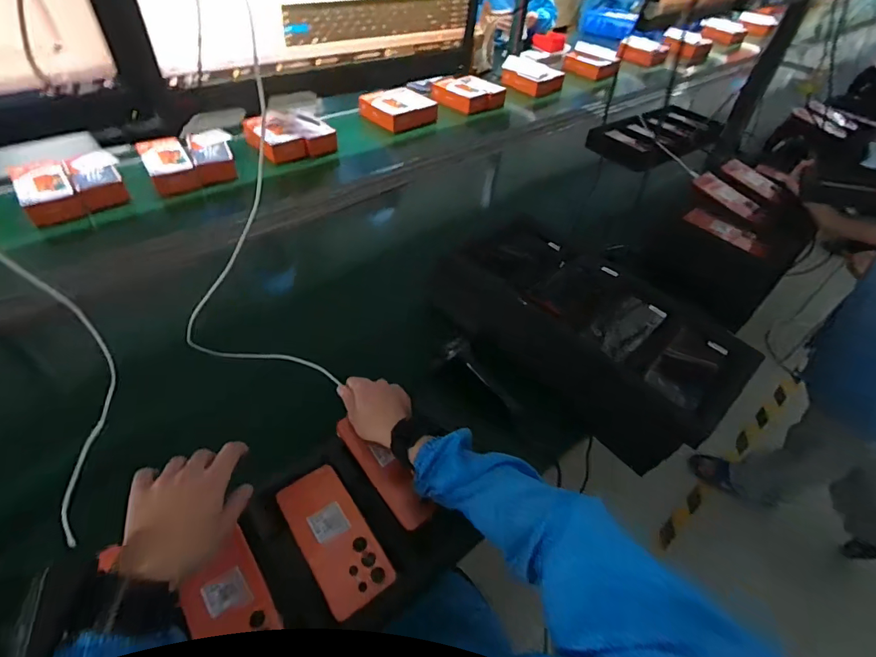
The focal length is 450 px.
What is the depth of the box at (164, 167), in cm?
122.3
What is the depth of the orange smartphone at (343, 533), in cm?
53.4
